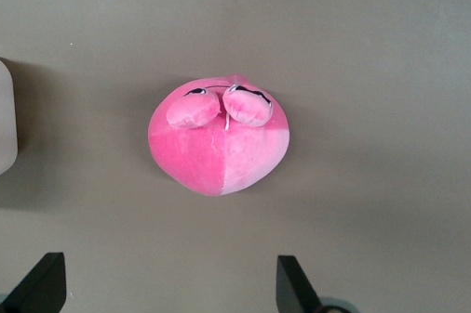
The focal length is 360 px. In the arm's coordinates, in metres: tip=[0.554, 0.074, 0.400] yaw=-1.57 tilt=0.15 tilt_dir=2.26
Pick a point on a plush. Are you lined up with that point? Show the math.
Plush: pixel (218, 131)
Spot straight below the gripper: (212, 138)
Gap right in the picture: about 0.006 m
Gap up in the picture: about 0.008 m
Picture right, in the arm's axes = (cos(yaw), sin(yaw)) = (cos(-1.57), sin(-1.57)) = (0.001, -1.000)
Picture up, in the arm's axes = (-sin(yaw), cos(yaw)) = (1.000, 0.001)
Move = gap right * picture right + gap up * picture up = 0.006 * (0.001, -1.000) + 0.008 * (1.000, 0.001) = (0.008, -0.006) m
New position = tip + move = (0.554, 0.074) + (0.008, -0.006) = (0.562, 0.068) m
Distance to move = sqrt(0.008^2 + (-0.006)^2) = 0.010 m
Lined up (within 0.02 m)? 0.010 < 0.02, so yes
